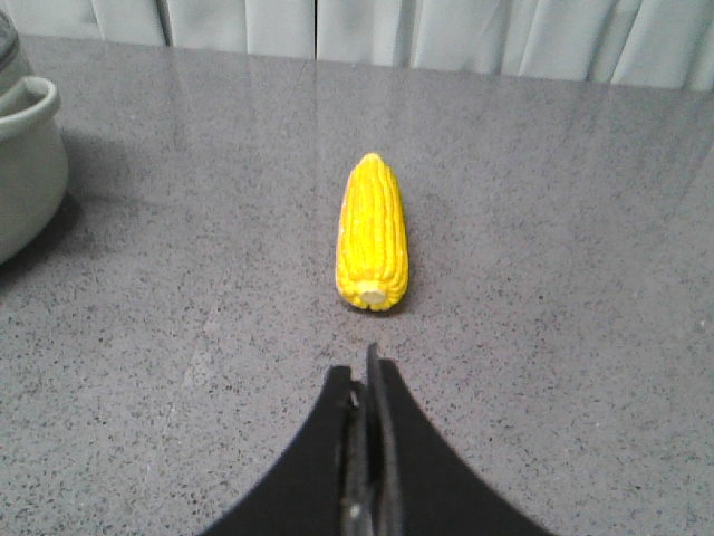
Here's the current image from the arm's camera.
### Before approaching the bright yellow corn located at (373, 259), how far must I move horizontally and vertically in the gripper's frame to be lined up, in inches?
0.3 right and 2.4 down

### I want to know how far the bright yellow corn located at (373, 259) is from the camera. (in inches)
14.5

